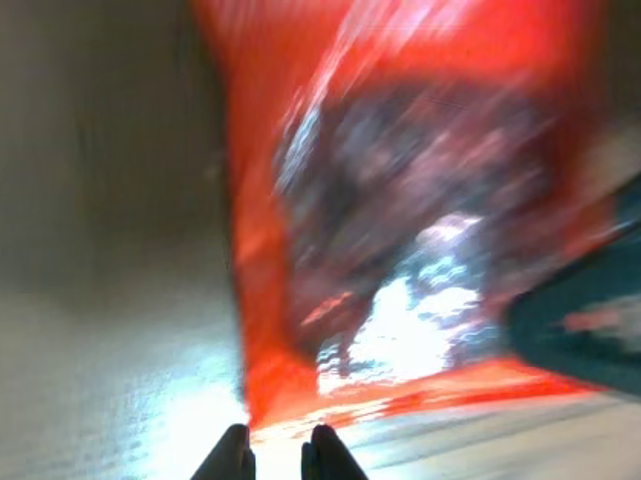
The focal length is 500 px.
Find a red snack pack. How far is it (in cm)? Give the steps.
Position in the image: (409, 101)
Opposite edges: (233, 218), (595, 218)
Span in the image = 595 - 233 = 362 px
True span: about 11.9 cm
Distance = focal length * true span / span in the image = 500 * 11.9 / 362 = 16.4 cm
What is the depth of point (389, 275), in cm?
15.8
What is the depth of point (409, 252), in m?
0.158
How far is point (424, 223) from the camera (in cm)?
15.7
